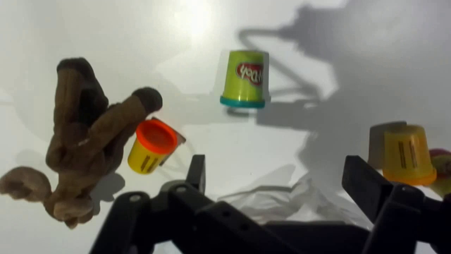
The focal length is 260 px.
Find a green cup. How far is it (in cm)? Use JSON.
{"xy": [243, 87], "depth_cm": 27.4}
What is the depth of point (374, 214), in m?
0.128
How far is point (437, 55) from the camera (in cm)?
27.9
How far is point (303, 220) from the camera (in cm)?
30.3
